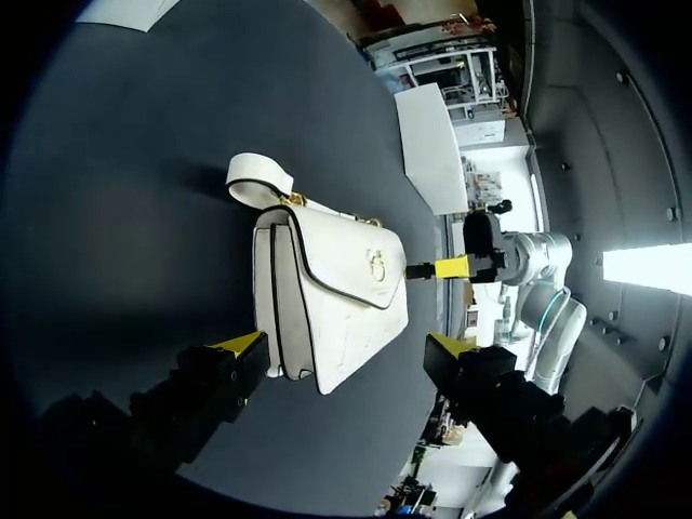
<question>So how far away from us is the bag at 324,298 in this picture?</question>
<answer>About 16.4 centimetres from the camera.</answer>
<question>Find which of the strap at 255,176 and the surface at 373,237 lies farther from the camera.</question>
<answer>That's the surface at 373,237.</answer>
<question>Report the point-to-point distance between the bag at 324,298 and the surface at 414,324.</question>
<answer>Straight line: 44.4 centimetres.</answer>
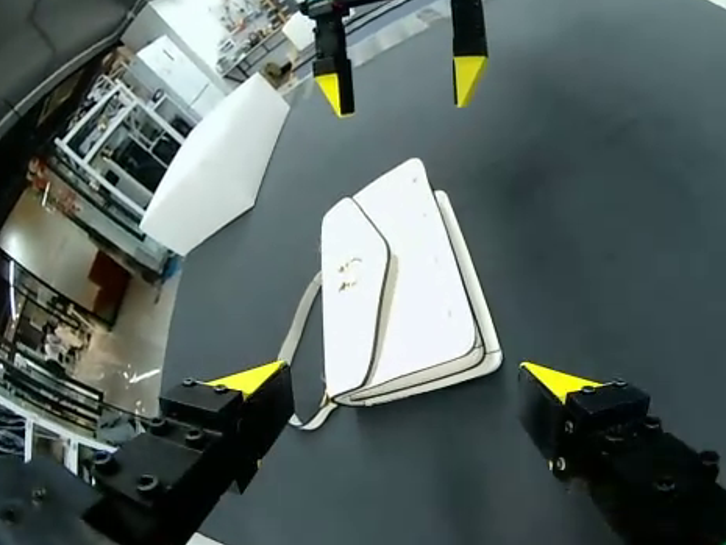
<question>So how far away from us is the strap at 292,334 in this picture?</question>
<answer>About 38.1 centimetres from the camera.</answer>
<question>Find which of the surface at 172,408 and the surface at 620,42 lies farther from the camera.</question>
<answer>That's the surface at 620,42.</answer>
<question>Report the point-to-point distance between the surface at 172,408 and the strap at 292,334.</question>
<answer>Straight line: 31.3 centimetres.</answer>
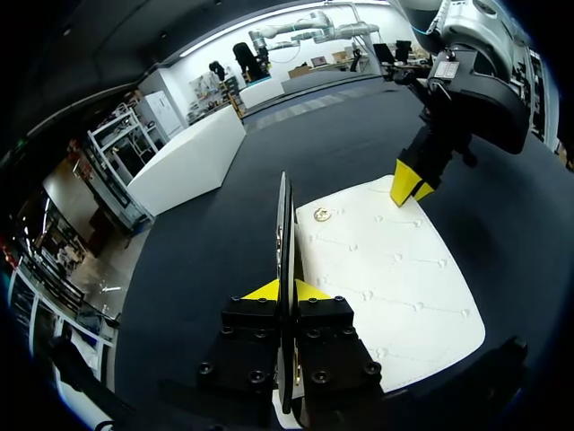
<question>So how far away from us is the gold stud at 321,215 in this picture?</question>
<answer>About 20.7 centimetres from the camera.</answer>
<question>Find which of the surface at 134,216 and the surface at 419,153 lies farther from the camera.</question>
<answer>That's the surface at 134,216.</answer>
<question>Report the point-to-point distance between the surface at 181,196 and the gold stud at 321,215.</question>
<answer>Straight line: 43.9 centimetres.</answer>
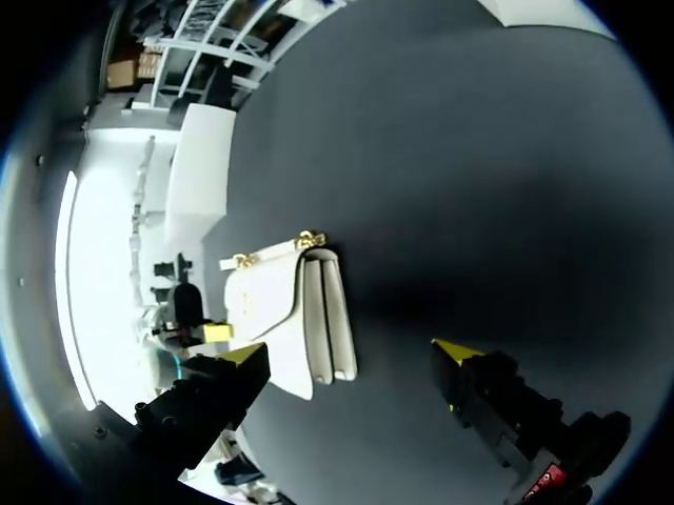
<question>So how far away from us is the bag at 285,309 in this picture?</question>
<answer>About 17.8 centimetres from the camera.</answer>
<question>Find which of the surface at 204,176 and the surface at 531,279 lies farther from the camera.</question>
<answer>That's the surface at 204,176.</answer>
<question>Report the point-to-point distance between the bag at 285,309 and the surface at 361,178.</question>
<answer>Straight line: 13.4 centimetres.</answer>
